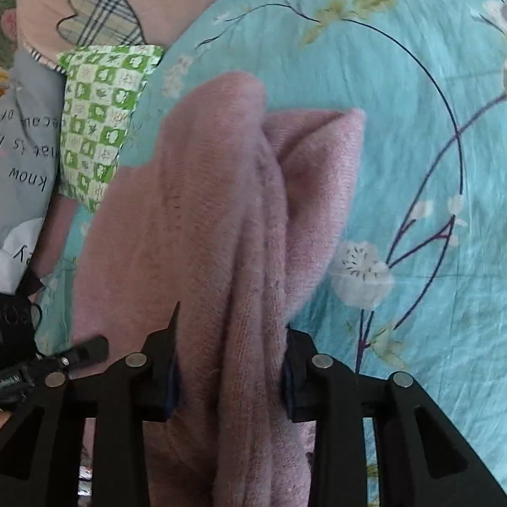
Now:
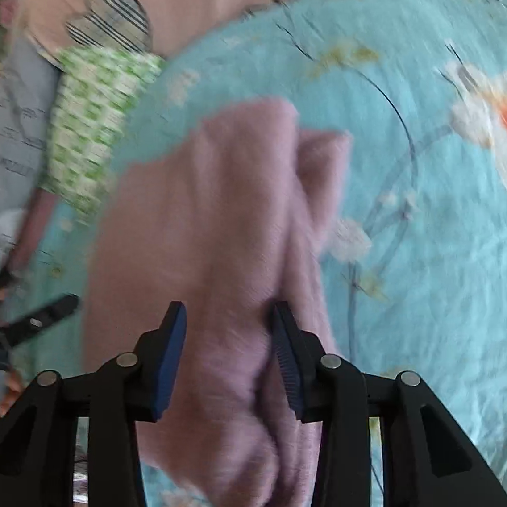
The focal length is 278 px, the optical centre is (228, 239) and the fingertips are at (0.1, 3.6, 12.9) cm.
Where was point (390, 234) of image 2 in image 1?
[421, 266]
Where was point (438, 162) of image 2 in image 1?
[494, 147]
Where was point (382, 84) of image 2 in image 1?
[401, 36]
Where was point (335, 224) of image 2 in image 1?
[345, 251]
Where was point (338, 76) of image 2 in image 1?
[340, 33]
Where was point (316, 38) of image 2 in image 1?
out of view
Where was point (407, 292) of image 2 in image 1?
[438, 360]
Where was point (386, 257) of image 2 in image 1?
[413, 303]
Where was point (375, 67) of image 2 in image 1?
[389, 15]
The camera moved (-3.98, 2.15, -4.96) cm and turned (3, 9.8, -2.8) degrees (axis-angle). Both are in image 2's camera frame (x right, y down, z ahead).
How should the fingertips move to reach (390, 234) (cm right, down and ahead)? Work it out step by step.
Match in image 1: (421, 266)
Lens distortion: too large to triangulate
Estimated depth ≈ 14.7 cm
Right of the camera ≈ 9.8 cm
Down from the camera ≈ -0.3 cm
Offset = (right, down, depth) - fingertips = (9.8, -0.3, 14.7) - (0.1, 3.6, 12.9) = (9.7, -3.9, 1.8) cm
Would closing now pinch that exact spot? no
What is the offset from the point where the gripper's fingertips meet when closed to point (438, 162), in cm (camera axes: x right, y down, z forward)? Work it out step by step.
Match in image 1: (494, 147)
Lens distortion: too large to triangulate
Estimated depth ≈ 13.3 cm
Right of the camera ≈ 13.2 cm
Down from the camera ≈ -4.9 cm
Offset = (right, down, depth) - fingertips = (13.2, -4.9, 13.3) - (0.1, 3.6, 12.9) = (13.1, -8.5, 0.4) cm
Would closing now pinch that exact spot? no
